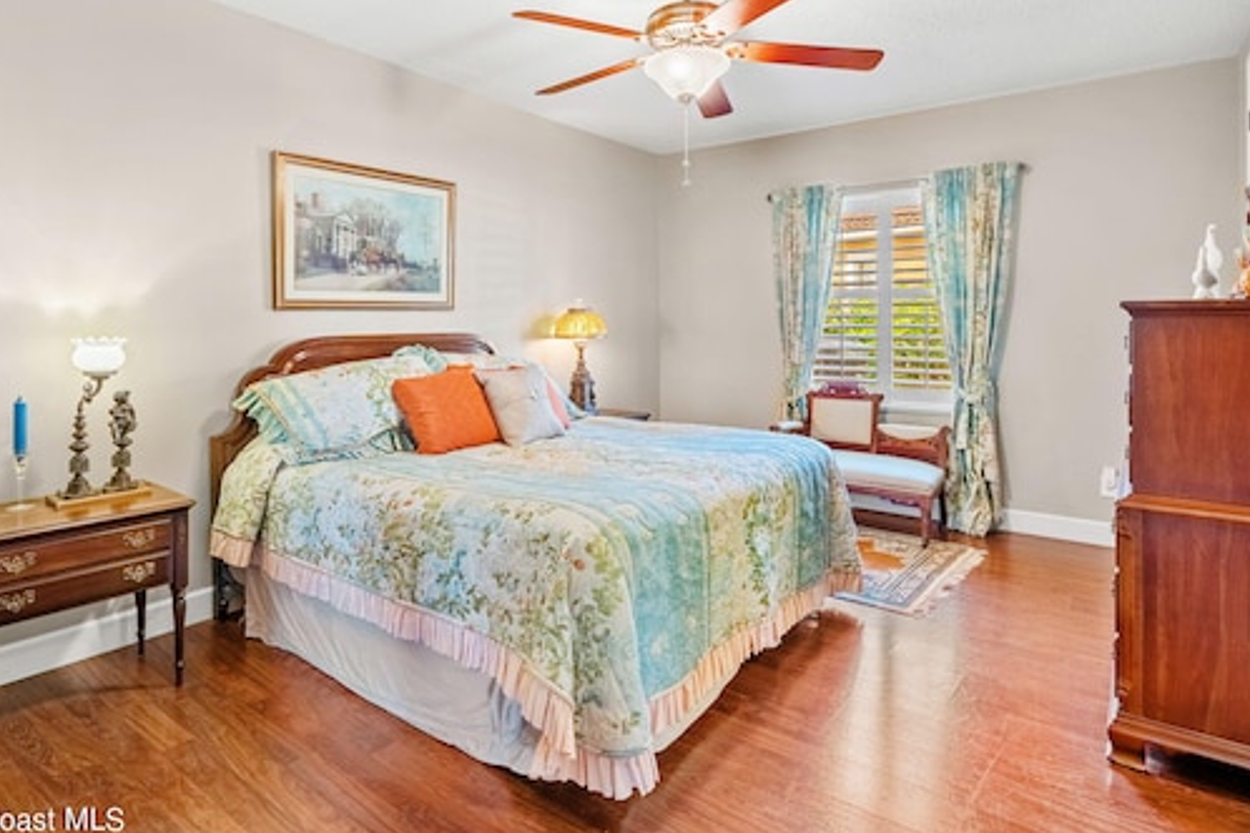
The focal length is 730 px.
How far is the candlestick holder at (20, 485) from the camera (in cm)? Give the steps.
Edge pixels: (20, 455), (21, 510)
Actual size ≈ 20.1 cm
Size in pixels = √((21 − 20)² + (510 − 455)²) = 55 px
Depth = focal length × actual size ÷ size in pixels = 730 × 20.1 ÷ 55 = 266.8 cm
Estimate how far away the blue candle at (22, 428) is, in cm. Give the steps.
Edge pixels: (19, 396), (19, 460)
Actual size ≈ 22.1 cm
Size in pixels = 460 − 396 = 64 px
Depth = focal length × actual size ÷ size in pixels = 730 × 22.1 ÷ 64 = 252.1 cm
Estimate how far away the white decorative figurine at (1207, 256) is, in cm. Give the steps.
Edge pixels: (1212, 223), (1204, 298)
Actual size ≈ 24.5 cm
Size in pixels = √((1212 − 1204)² + (298 − 223)²) = 75 px
Depth = focal length × actual size ÷ size in pixels = 730 × 24.5 ÷ 75 = 238.5 cm
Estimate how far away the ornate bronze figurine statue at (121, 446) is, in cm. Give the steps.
Edge pixels: (123, 390), (120, 491)
Actual size ≈ 38.4 cm
Size in pixels = √((123 − 120)² + (491 − 390)²) = 101 px
Depth = focal length × actual size ÷ size in pixels = 730 × 38.4 ÷ 101 = 277.5 cm
